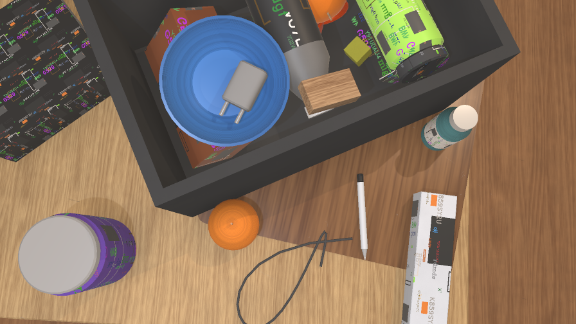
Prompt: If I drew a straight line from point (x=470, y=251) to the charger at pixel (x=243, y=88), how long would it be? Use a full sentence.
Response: The distance of point (x=470, y=251) from the charger at pixel (x=243, y=88) is about 1102 millimetres.

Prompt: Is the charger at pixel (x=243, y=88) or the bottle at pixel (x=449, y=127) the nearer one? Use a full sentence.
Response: Of the bottle at pixel (x=449, y=127) and the charger at pixel (x=243, y=88), the one nearer the lens is the charger.

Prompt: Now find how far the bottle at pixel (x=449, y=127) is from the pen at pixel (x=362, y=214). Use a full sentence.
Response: The 3D distance between the pen at pixel (x=362, y=214) and the bottle at pixel (x=449, y=127) comes to 160 millimetres.

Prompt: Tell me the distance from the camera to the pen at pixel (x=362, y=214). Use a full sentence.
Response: In this image, the depth of the pen at pixel (x=362, y=214) is roughly 674 millimetres.

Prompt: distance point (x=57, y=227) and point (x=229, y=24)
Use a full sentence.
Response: Point (x=57, y=227) and point (x=229, y=24) sit about 276 millimetres from each other.

